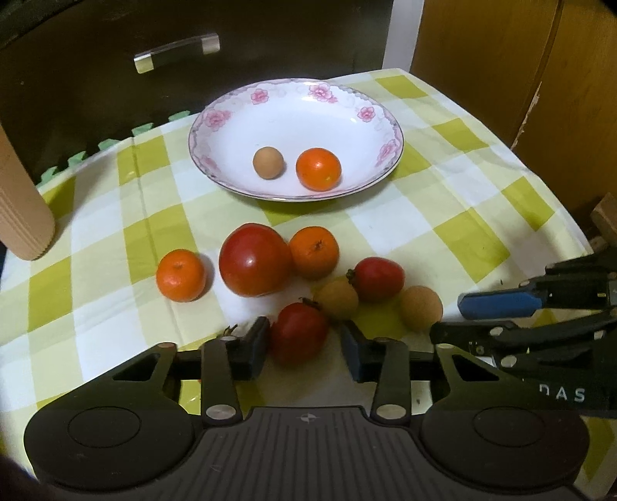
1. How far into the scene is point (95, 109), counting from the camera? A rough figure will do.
9 in.
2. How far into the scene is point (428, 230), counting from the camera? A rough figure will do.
8 in.
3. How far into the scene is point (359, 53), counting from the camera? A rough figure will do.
12 in.
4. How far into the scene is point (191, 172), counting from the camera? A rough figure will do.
9 in.
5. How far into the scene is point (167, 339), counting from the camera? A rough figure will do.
6 in.
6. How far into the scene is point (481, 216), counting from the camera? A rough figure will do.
9 in.
